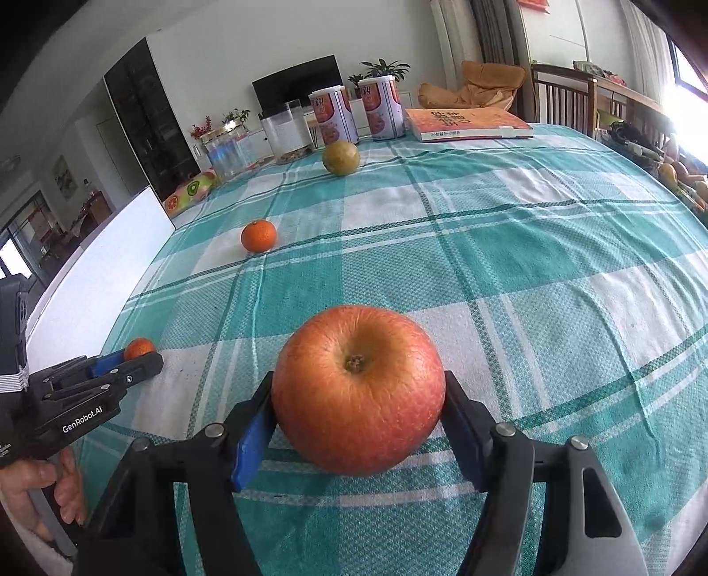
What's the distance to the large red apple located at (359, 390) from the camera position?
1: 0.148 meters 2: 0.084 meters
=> 2
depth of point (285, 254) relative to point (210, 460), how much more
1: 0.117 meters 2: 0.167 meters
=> 2
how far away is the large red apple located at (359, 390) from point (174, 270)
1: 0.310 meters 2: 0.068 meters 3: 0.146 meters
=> 1
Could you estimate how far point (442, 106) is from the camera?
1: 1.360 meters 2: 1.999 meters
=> 1
